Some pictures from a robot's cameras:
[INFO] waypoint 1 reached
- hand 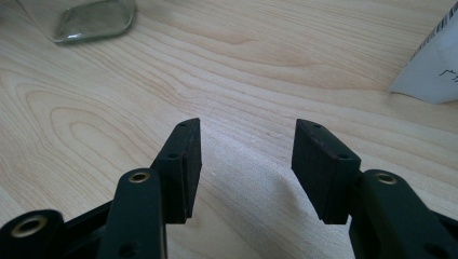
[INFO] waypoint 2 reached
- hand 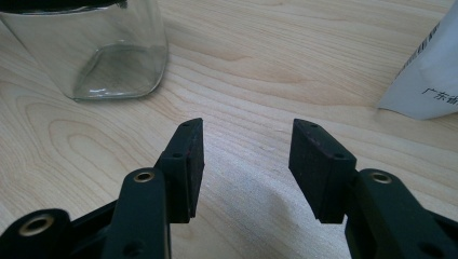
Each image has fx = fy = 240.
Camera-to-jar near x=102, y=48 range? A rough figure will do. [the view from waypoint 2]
13 cm
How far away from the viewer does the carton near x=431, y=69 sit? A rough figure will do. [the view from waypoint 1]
13 cm
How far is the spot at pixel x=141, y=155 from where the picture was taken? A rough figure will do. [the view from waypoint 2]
14 cm
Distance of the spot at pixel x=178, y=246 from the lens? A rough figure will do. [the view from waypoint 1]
10 cm
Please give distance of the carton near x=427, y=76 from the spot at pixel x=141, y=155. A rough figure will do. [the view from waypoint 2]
16 cm
